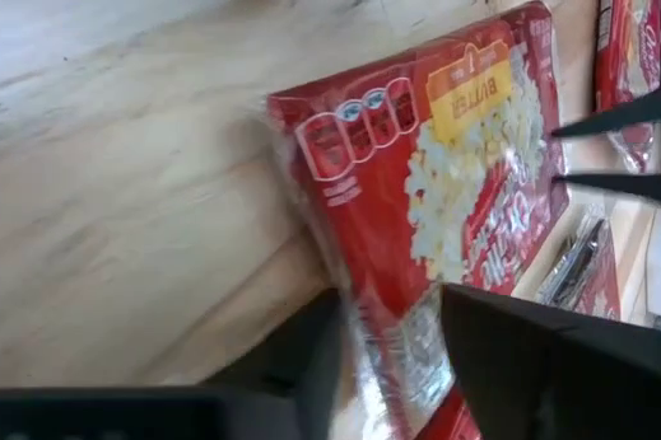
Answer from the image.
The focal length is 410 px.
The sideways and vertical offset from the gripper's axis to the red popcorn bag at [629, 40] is seven inches right and three inches up.
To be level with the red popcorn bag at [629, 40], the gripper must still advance eight inches.
